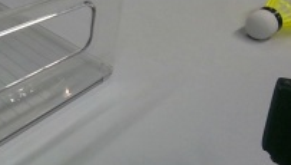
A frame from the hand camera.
> Tell me how far into the scene pixel 101,55 sits, measured from the camera.
8.2 inches
> Not the pixel distance, the real one: how far is pixel 101,55 from pixel 251,81?
4.9 inches
> How far off is pixel 180,132 from pixel 114,136?
1.7 inches
> What is the true 3D distance from pixel 280,139 to pixel 52,148?
4.7 inches
> camera distance: pixel 280,139 less than pixel 180,132?
yes
> Along the viewing direction, how far away is pixel 52,148?
6.7 inches
